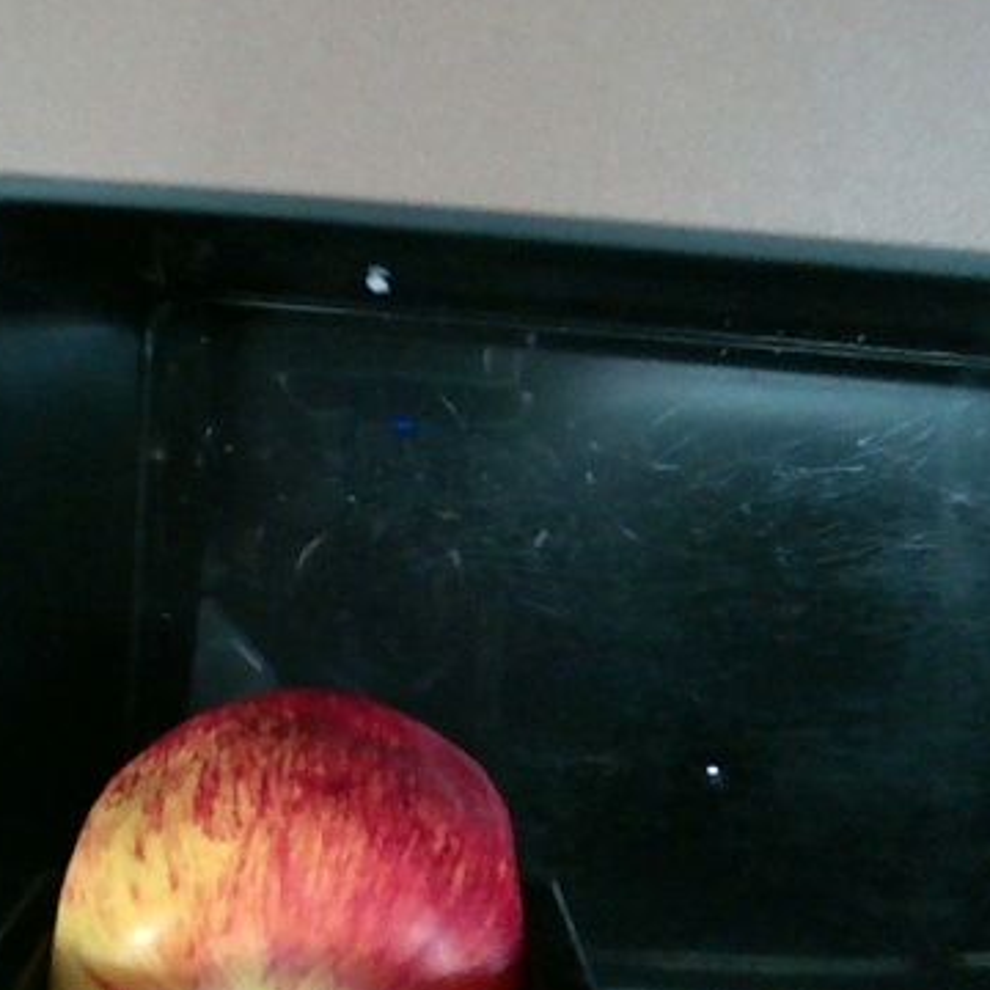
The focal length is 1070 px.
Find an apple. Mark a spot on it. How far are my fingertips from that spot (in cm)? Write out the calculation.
Where the fingertips would meet: pixel (296, 962), depth ≈ 16.4 cm
Apple: pixel (290, 930), depth ≈ 12.4 cm
Ahead = object depth − fingertip depth = 12.4 − 16.4 = -4.0 cm
Right of the fingertips ≈ 0.2 cm
Down from the fingertips ≈ -1.9 cm
Total distance = √(ahead² + right² + down²) = √((-4.0)² + 0.2² + (-1.9)²) = 4.4 cm
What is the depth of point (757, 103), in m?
0.24
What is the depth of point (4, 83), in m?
0.25
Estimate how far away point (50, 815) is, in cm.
22.7
